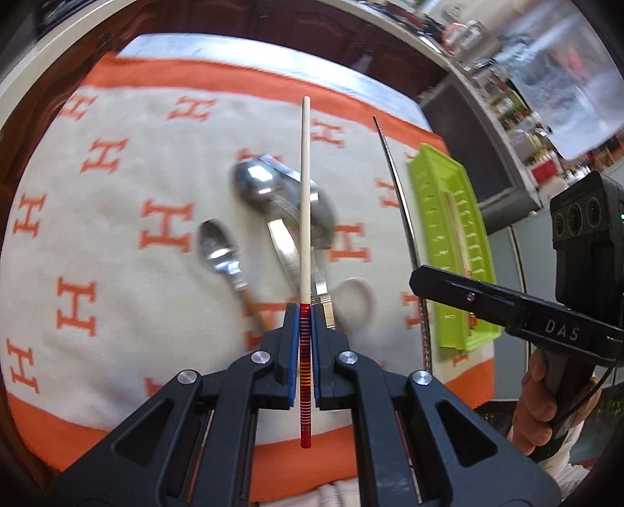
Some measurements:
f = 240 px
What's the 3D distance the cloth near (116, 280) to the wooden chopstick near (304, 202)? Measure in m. That's roughly 0.154 meters.
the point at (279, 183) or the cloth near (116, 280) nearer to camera Looks like the cloth near (116, 280).
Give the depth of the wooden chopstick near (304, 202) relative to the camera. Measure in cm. The wooden chopstick near (304, 202) sits about 13.8 centimeters away.
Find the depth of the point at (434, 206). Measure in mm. Roughly 280 millimeters from the viewpoint.
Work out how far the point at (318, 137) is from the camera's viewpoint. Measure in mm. 270 millimeters or so.
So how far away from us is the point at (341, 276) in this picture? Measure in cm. The camera is 22.0 centimeters from the point at (341, 276).
